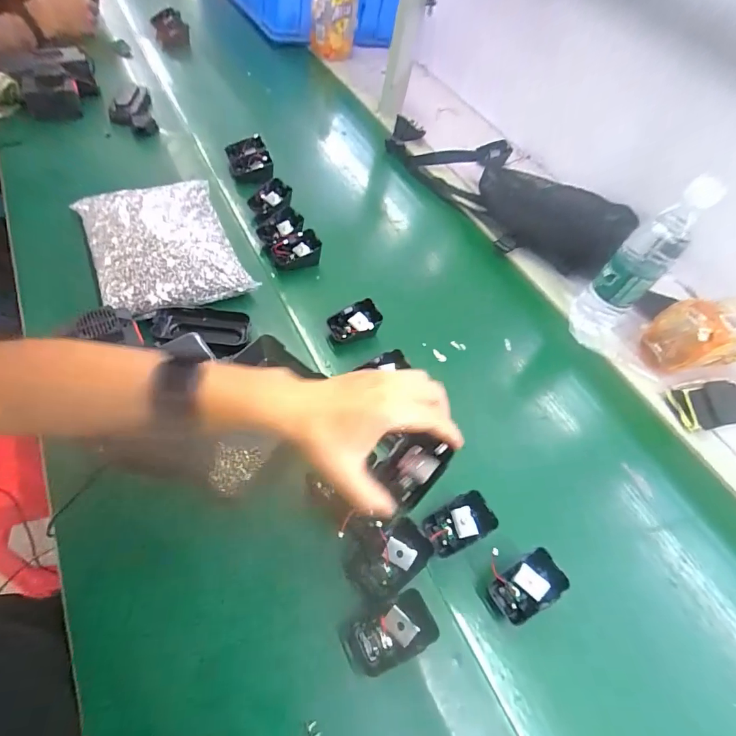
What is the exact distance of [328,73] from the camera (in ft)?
3.413

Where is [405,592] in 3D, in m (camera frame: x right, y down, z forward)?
(0.032, 0.195, 0.355)

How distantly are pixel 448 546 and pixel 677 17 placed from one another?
1.048m

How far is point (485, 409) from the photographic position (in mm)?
738

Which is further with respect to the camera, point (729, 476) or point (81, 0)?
point (81, 0)

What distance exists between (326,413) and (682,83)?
1.154 m

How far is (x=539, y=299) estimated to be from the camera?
0.670m

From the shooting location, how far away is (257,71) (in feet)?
4.096

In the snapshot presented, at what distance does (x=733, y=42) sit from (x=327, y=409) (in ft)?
3.530

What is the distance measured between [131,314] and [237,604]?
13.04 inches

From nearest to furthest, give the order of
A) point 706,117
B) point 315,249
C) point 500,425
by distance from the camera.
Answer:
point 315,249
point 500,425
point 706,117

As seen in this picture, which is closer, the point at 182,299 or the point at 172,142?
the point at 182,299

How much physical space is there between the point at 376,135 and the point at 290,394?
78.5cm

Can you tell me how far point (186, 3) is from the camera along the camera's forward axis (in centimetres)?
148.9

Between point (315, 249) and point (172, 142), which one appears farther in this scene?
point (172, 142)

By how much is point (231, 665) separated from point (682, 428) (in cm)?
60.1

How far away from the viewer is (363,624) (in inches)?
14.07

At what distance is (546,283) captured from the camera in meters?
0.690

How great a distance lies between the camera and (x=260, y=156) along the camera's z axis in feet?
2.307

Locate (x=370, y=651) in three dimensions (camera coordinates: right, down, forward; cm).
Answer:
(0.2, 24.1, 34.4)

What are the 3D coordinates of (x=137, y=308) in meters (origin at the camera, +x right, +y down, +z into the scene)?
(-0.271, -0.068, 0.487)

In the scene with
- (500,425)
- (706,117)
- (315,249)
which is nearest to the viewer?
(315,249)

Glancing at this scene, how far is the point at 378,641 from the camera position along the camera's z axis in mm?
352
